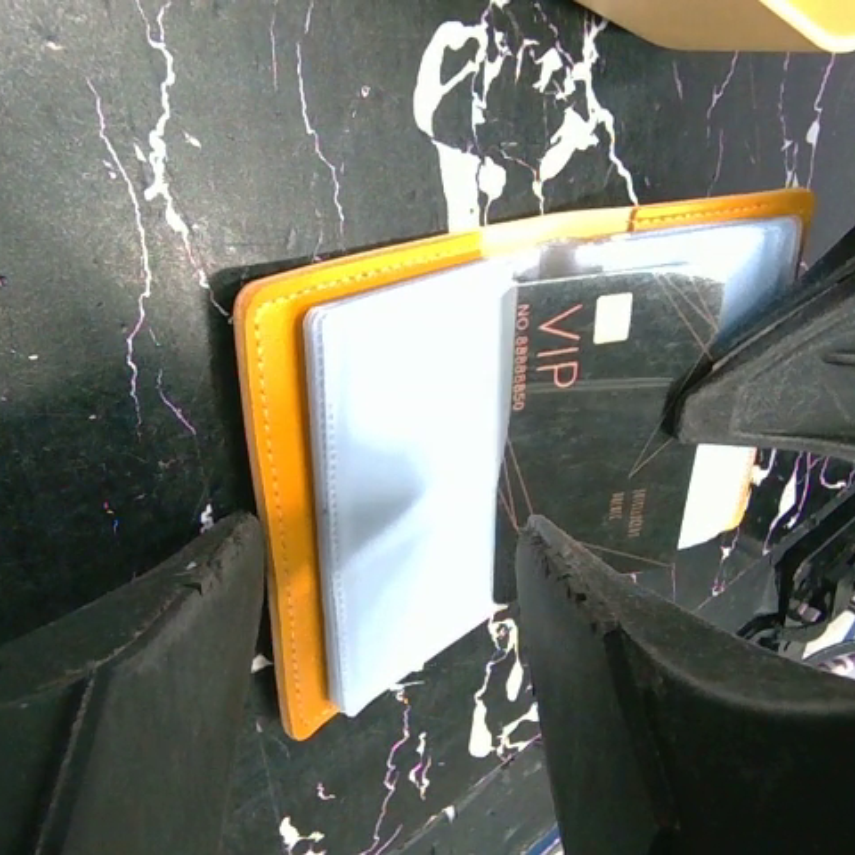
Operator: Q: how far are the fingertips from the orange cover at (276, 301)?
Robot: 1.9 in away.
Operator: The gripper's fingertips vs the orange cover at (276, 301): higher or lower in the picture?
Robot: The gripper's fingertips are lower in the picture.
